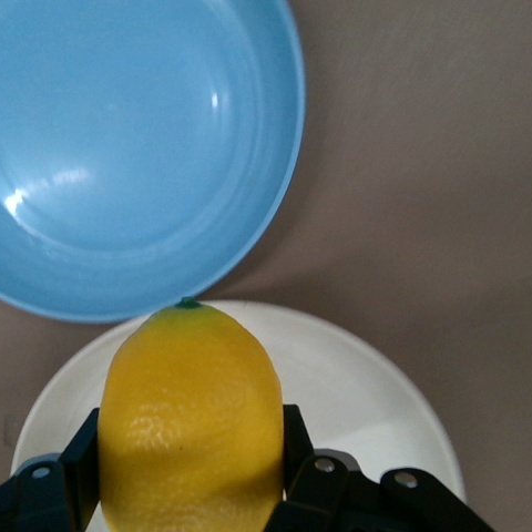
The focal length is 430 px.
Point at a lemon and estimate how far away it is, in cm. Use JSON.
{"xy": [190, 421], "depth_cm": 11.3}
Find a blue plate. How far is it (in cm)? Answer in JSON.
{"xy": [91, 154], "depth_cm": 21.2}
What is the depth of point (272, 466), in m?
0.12
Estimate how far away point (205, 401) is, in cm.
11.5
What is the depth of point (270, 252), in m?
0.21
